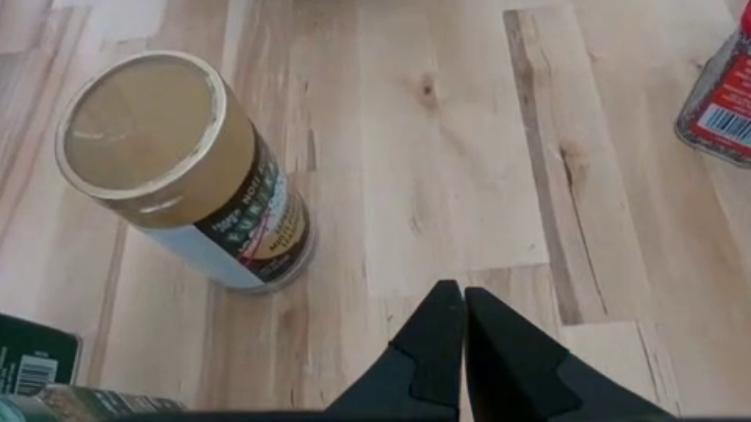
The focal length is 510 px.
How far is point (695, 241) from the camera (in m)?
0.242
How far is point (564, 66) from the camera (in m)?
0.291
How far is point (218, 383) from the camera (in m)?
0.236
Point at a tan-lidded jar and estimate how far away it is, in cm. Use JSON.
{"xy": [165, 153], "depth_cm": 16.3}
